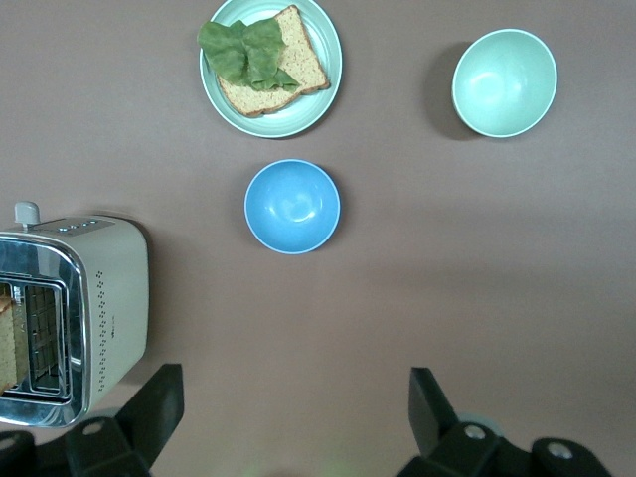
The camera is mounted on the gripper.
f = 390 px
the spot at (367, 461) observed depth (mm): 681
the spot at (380, 241) depth from viewpoint (mm): 603
lens-to-spot at (255, 64) distance (mm): 519
how much farther the spot at (614, 278) is than the spot at (463, 433) (mm): 495
the spot at (549, 129) depth (mm): 560
the spot at (131, 273) distance from lens (mm): 553
Euclidean the spot at (380, 241)–the spot at (549, 129) (mm): 296
real distance the spot at (131, 273) to the spot at (255, 64) (mm): 343
